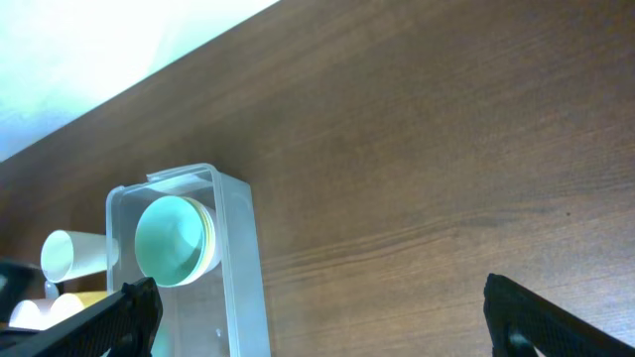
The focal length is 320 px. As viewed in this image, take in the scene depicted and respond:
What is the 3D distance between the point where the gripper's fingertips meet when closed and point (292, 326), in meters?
0.365

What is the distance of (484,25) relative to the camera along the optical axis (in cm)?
39.6

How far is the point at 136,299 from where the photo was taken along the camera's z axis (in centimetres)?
8.3

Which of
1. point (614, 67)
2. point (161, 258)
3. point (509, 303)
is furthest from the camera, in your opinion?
point (161, 258)

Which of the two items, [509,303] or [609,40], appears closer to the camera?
[509,303]

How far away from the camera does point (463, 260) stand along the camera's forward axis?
362 mm

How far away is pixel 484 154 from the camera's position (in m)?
0.373

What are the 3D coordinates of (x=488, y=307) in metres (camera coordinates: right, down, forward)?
(0.051, 0.038, 0.093)

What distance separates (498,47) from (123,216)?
540mm

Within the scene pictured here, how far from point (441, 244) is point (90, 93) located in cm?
66.0

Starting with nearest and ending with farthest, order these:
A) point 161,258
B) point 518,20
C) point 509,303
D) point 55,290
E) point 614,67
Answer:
point 509,303
point 614,67
point 518,20
point 161,258
point 55,290

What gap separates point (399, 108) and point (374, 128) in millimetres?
40

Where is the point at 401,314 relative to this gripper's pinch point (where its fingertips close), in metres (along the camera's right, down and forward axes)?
(0.102, 0.127, 0.282)

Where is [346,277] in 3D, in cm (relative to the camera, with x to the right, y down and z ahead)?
(4.1, 12.6, 40.7)

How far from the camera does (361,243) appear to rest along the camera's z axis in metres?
0.407

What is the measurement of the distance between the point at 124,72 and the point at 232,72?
21.7cm

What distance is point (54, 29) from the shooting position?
469 millimetres

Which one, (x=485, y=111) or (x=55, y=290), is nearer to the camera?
(x=485, y=111)

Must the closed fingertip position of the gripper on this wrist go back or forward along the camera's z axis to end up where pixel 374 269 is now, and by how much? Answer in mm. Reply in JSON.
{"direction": "forward", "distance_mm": 301}

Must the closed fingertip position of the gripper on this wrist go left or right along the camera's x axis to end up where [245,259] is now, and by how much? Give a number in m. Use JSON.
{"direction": "left", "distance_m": 0.088}

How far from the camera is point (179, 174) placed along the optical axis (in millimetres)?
416

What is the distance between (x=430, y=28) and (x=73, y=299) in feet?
2.050

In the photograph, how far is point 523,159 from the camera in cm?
35.7

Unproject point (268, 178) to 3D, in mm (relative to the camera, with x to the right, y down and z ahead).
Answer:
(-67, 1, 470)

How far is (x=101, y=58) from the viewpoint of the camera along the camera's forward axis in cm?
53.6

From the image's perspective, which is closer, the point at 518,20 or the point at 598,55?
the point at 598,55

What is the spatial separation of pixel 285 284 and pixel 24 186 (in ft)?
2.100
